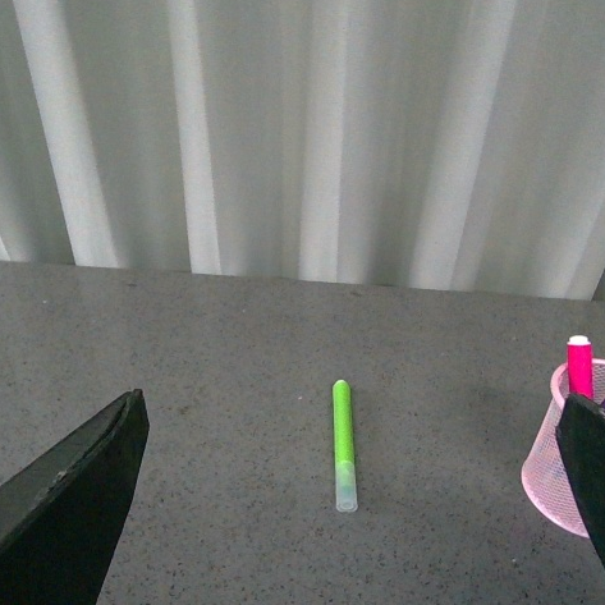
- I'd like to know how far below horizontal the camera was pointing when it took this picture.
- 31 degrees
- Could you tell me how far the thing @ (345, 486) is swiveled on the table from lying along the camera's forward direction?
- 1 degree
